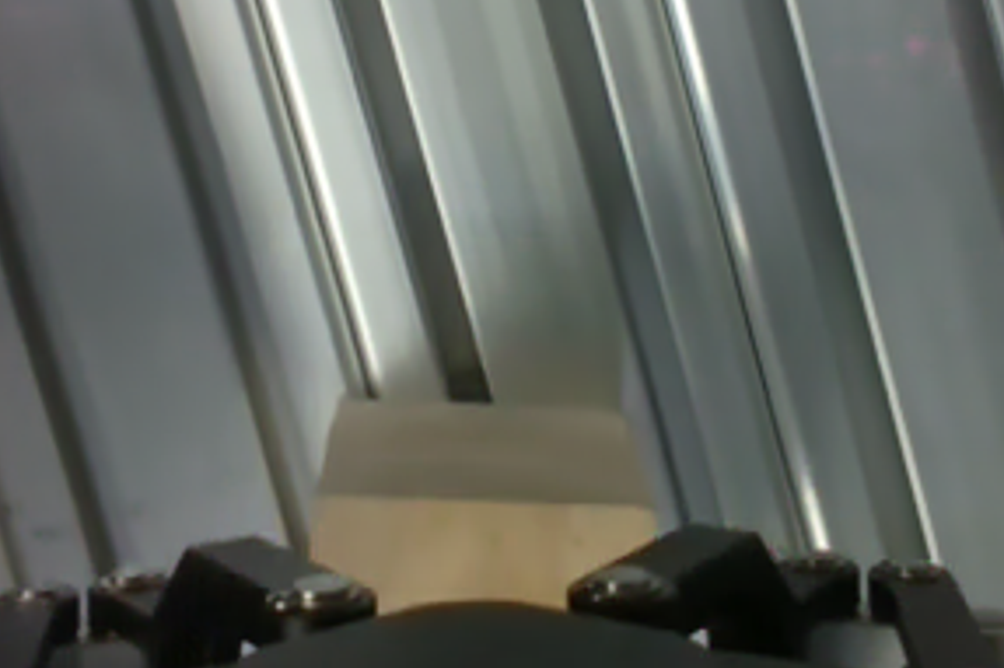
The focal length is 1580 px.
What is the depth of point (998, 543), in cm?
33.3
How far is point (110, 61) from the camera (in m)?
0.318
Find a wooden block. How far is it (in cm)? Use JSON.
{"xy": [484, 498], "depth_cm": 27.2}
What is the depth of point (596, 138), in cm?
32.3
